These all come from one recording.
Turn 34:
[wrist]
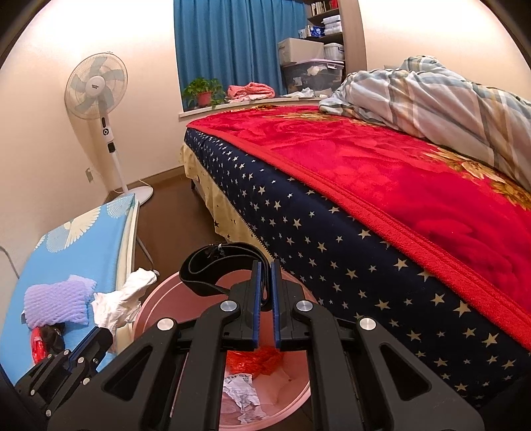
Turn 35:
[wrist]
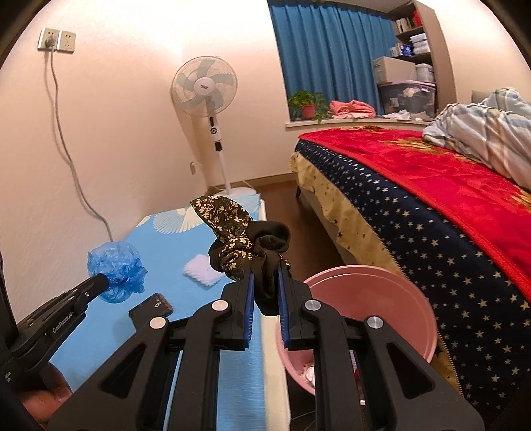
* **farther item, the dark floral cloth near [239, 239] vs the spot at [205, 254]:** spot at [205, 254]
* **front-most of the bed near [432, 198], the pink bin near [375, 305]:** bed
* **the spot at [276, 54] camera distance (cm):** 126.6
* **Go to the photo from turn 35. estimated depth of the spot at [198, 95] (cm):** 110.5
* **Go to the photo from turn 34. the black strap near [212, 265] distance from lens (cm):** 12.7
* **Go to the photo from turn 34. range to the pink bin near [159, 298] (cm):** 26.0
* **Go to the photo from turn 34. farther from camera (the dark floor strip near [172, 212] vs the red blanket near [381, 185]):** dark floor strip
